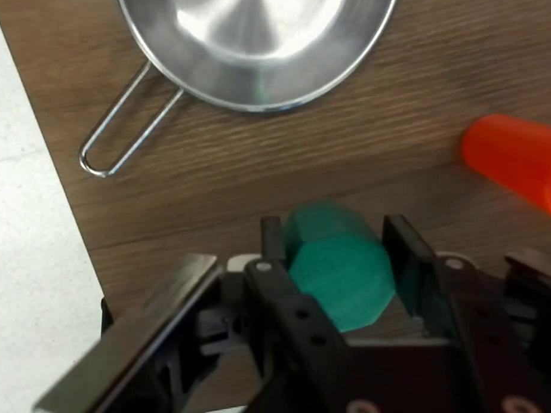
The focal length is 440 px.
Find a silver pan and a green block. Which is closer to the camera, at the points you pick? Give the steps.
Silver pan: at (255, 45), depth ≈ 23.6 cm
Green block: at (340, 268), depth ≈ 14.9 cm
Compare the depths: 14.9 < 23.6
Closer to the camera: green block
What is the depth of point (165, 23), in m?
0.227
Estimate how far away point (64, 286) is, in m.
1.080
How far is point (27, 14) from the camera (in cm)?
23.3
